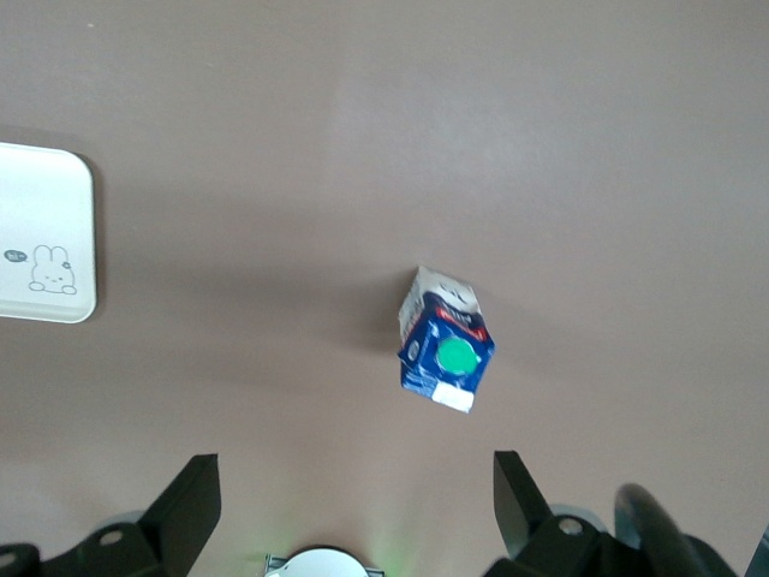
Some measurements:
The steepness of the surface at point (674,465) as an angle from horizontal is 0°.
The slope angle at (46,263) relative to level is 3°.
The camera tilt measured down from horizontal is 75°.
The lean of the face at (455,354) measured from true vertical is 78°.
